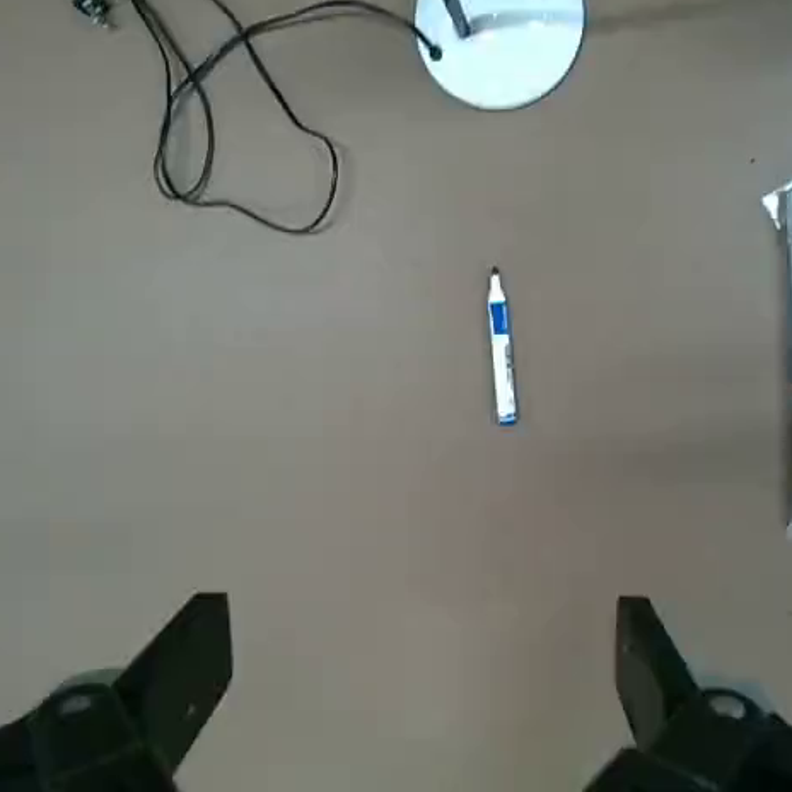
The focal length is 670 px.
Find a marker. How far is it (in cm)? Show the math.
Position in the image: (499, 306)
Edges: (495, 267), (507, 423)
Size in pixels = sqrt((507 - 495)**2 + (423 - 267)**2) = 156 px
Real size ~ 13.6 cm
Distance from the camera = focal length * real size / size in pixels = 670 * 13.6 / 156 = 58.4 cm
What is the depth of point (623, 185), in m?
0.562
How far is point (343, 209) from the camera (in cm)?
57.9
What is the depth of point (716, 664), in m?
0.605
